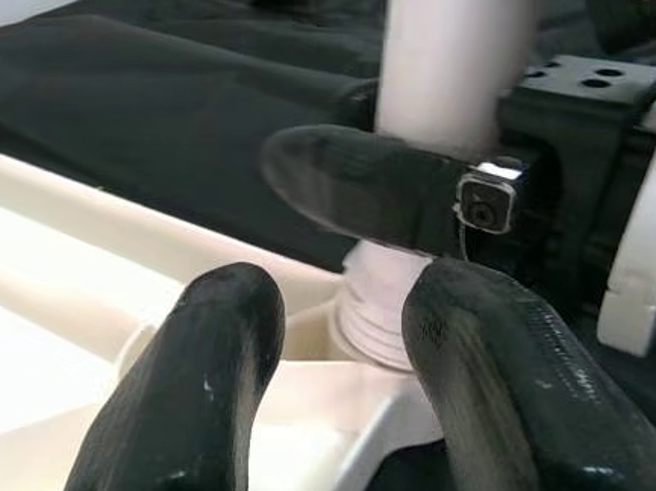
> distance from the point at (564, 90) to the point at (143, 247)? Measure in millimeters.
170 millimeters
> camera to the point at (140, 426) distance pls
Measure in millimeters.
60 millimeters
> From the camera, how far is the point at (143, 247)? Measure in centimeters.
24.5 centimeters
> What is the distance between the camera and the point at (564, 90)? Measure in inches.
5.4 inches
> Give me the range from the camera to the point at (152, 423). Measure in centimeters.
5.9 centimeters
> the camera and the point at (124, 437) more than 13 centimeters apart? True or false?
False
